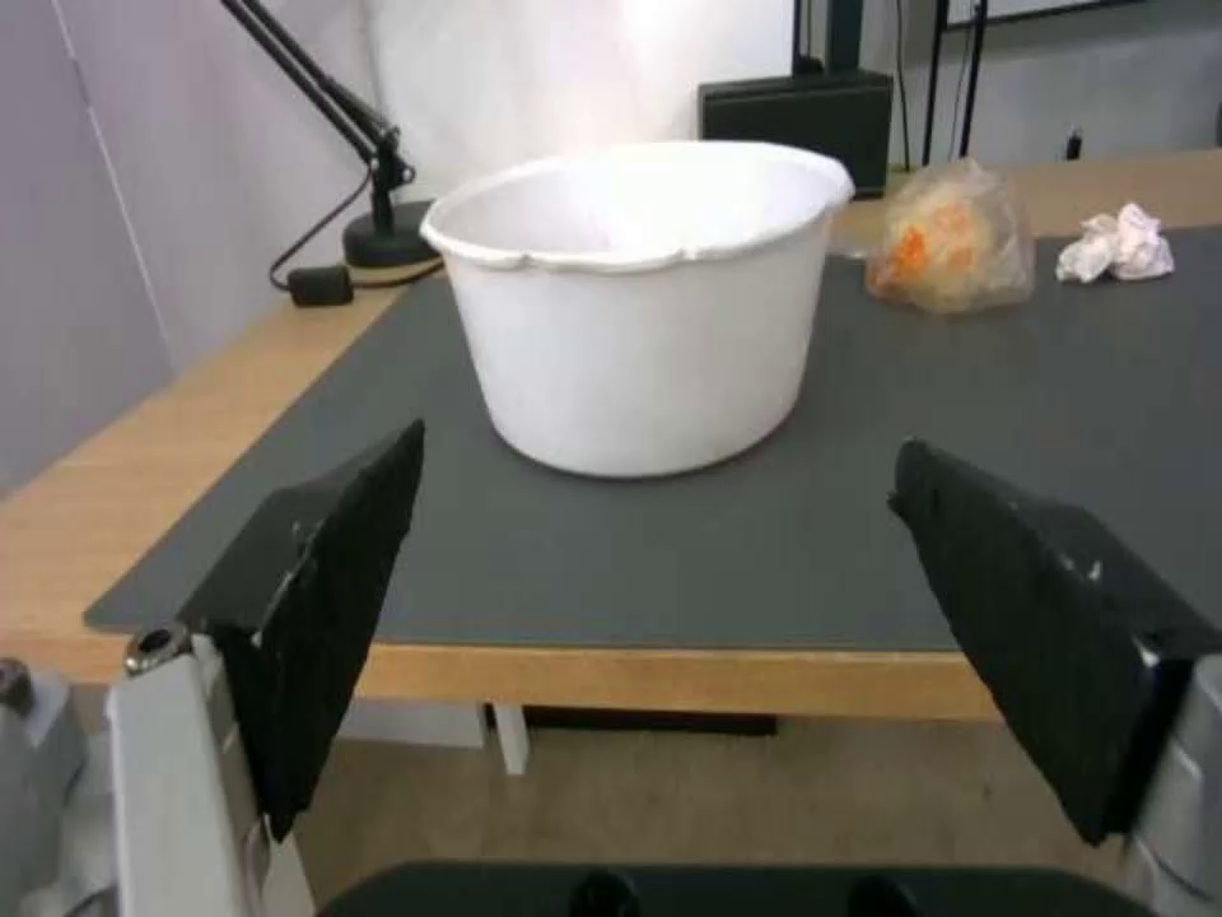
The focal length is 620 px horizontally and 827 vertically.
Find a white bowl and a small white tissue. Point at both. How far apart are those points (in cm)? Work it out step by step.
White bowl: pixel (634, 282), depth ~ 24.9 cm
Small white tissue: pixel (1122, 243), depth ~ 42.2 cm
Difference in the image plane ~ 34.9 cm
Depth difference = 42.2 - 24.9 = 17.3 cm
Total distance = sqrt(difference in the image plane**2 + depth difference**2) = sqrt(34.9**2 + 17.3**2) = 39.0 cm
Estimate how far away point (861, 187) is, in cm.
66.5
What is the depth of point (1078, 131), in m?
2.609
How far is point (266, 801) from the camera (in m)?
0.080
